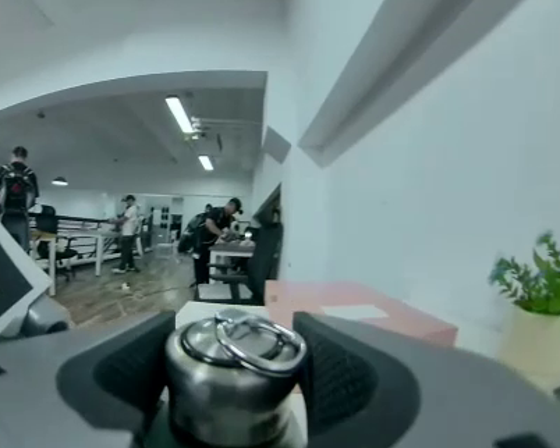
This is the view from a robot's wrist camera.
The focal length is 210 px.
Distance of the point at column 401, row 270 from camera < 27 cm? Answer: no
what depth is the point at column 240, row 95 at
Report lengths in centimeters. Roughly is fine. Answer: around 289 cm
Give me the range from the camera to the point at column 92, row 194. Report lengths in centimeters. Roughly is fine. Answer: around 342 cm
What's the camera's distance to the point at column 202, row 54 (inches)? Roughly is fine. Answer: around 51 in
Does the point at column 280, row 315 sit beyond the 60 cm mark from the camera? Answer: no
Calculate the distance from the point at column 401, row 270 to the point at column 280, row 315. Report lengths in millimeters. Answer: around 480 mm
